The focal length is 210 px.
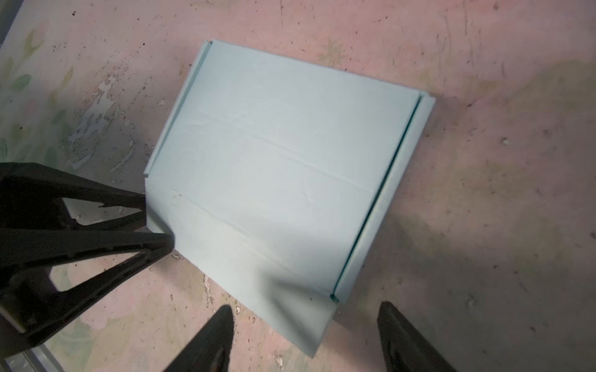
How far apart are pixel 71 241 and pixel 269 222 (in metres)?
0.10

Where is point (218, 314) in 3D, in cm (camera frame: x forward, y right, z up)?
(8.6, -3.4, -4.6)

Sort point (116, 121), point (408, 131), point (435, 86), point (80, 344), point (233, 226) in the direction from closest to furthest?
1. point (408, 131)
2. point (233, 226)
3. point (435, 86)
4. point (80, 344)
5. point (116, 121)

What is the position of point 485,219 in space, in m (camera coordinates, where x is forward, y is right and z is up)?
(0.121, 0.105, -0.013)

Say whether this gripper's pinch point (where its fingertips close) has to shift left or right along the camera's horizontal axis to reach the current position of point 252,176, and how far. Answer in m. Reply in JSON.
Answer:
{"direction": "left", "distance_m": 0.028}

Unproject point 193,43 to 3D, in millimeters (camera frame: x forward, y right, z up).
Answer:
(218, -114, 147)

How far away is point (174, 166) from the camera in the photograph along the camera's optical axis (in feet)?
0.46

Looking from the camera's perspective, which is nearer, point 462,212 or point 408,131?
point 408,131

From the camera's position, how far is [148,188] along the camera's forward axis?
5.76 inches

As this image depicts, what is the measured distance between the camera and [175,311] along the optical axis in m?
0.17

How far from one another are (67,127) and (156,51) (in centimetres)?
14.9

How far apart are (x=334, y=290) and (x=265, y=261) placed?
3.8 centimetres

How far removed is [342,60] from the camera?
165mm

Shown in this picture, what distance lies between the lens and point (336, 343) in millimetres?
132

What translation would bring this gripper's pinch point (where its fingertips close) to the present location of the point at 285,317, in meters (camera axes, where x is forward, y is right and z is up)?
(0.017, -0.008, -0.011)

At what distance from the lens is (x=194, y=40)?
8.61 inches

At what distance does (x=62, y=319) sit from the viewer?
4.57 inches

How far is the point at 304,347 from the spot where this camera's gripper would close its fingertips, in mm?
30

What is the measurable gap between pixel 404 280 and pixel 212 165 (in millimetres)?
135

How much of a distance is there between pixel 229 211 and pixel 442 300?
0.13 m

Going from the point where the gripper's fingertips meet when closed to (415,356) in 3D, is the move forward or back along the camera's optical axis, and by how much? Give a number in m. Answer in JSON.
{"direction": "back", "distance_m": 0.030}

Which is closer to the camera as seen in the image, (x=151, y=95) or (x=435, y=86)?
(x=435, y=86)

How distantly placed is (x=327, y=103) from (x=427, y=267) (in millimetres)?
107

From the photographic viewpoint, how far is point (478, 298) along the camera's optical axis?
11.6cm

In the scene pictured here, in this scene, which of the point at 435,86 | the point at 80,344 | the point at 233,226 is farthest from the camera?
the point at 80,344

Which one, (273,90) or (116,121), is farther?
(116,121)

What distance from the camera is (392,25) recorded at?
15.8 centimetres
